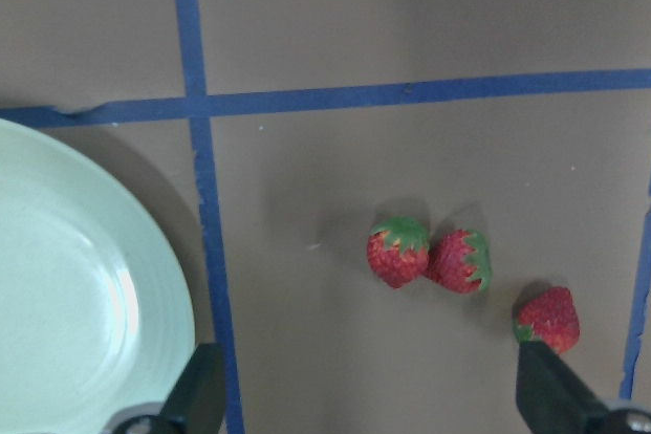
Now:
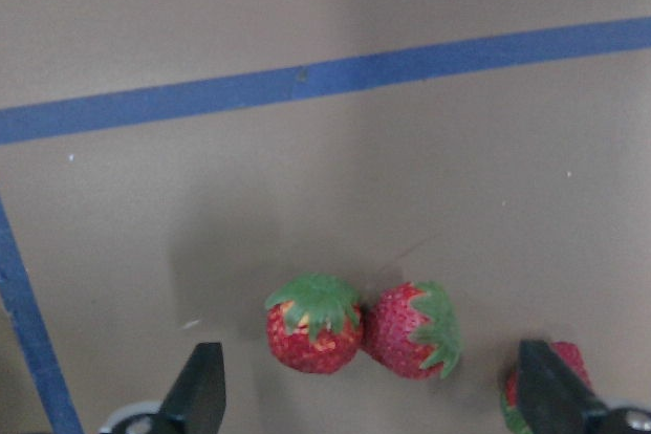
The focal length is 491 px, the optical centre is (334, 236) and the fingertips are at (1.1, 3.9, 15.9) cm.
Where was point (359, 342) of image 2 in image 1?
[426, 264]
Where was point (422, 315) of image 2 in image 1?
[471, 247]
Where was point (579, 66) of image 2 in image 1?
[584, 97]
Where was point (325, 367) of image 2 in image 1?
[406, 274]
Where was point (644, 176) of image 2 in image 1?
[622, 175]
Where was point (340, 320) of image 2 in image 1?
[419, 245]
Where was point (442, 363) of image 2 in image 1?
[481, 279]
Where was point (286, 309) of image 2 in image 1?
[385, 235]
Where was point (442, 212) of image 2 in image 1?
[486, 186]
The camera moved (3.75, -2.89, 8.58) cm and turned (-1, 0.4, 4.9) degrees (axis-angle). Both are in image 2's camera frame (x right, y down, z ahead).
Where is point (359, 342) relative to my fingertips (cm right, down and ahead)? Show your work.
Same point in image 1: (426, 264)
Lens distortion: small
With the camera's turn undone = (426, 264) rotated by (1, -0.4, -4.9) degrees = (424, 248)
Shift in y = 248 - 342 = -94 px
Pixels from centre = 248 - 236 = 12 px
Depth = (focal length × move down - pixels from centre × move ahead) / shift = (491 × (-2.89) - 12 × 8.58) / (-94) = (-1418.99 - 102.96) / (-94) = -1521.95 / (-94) = 16.2 cm
Right of the camera = (x - centre x) × depth / focal length = (359 - 334) × 16.2 / 491 = 0.8 cm
Down from the camera = (y - centre y) × depth / focal length = (342 - 236) × 16.2 / 491 = 3.5 cm
From the fingertips = (right, down, depth) - fingertips = (0.8, 3.5, 16.2) - (1.1, 3.9, 15.9) = (-0.3, -0.4, 0.3) cm
Would closing now pinch that exact spot? yes
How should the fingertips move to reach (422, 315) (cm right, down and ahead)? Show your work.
Same point in image 1: (471, 247)
Lens distortion: small
With the camera's turn undone = (471, 247) rotated by (1, -0.4, -4.9) degrees = (467, 227)
Shift in y = 227 - 315 = -88 px
Pixels from centre = 227 - 236 = -9 px
Depth = (focal length × move down - pixels from centre × move ahead) / shift = (491 × (-2.89) - (-9) × 8.58) / (-88) = (-1418.99 - (-77.22)) / (-88) = -1341.77 / (-88) = 15.2 cm
Right of the camera = (x - centre x) × depth / focal length = (422 - 334) × 15.2 / 491 = 2.7 cm
Down from the camera = (y - centre y) × depth / focal length = (315 - 236) × 15.2 / 491 = 2.4 cm
From the fingertips = (right, down, depth) - fingertips = (2.7, 2.4, 15.2) - (1.1, 3.9, 15.9) = (1.6, -1.5, -0.7) cm
Would closing now pinch that exact spot? maybe
